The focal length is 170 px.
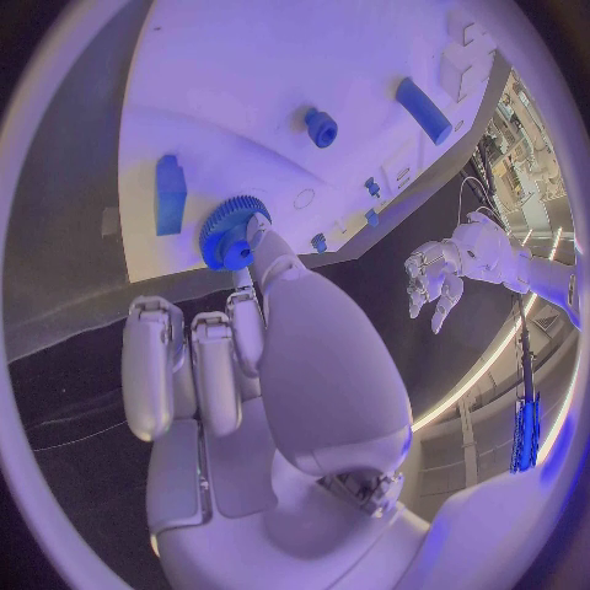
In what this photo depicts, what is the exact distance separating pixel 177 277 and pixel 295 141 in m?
0.14

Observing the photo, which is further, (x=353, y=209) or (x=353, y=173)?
(x=353, y=209)

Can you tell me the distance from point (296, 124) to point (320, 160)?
0.04 meters

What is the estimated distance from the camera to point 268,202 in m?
0.13

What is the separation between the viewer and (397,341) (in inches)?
35.97

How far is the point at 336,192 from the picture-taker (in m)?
0.17

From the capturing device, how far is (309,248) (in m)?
0.28

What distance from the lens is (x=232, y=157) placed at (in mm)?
82

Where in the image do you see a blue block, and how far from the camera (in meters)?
(172,192), 0.053 meters

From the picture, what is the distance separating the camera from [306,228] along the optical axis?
0.21m

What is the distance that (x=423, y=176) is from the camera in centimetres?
25.5

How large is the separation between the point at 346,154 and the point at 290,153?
0.198 ft

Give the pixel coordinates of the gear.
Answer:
(228,235)

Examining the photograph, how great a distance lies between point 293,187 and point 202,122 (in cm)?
8.9

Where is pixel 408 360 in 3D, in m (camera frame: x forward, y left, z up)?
(0.905, -0.792, -0.354)

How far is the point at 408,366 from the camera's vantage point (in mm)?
909

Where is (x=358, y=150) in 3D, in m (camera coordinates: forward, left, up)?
(0.126, -0.064, 0.108)

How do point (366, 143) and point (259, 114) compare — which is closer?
point (259, 114)

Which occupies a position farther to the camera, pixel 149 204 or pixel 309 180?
pixel 309 180
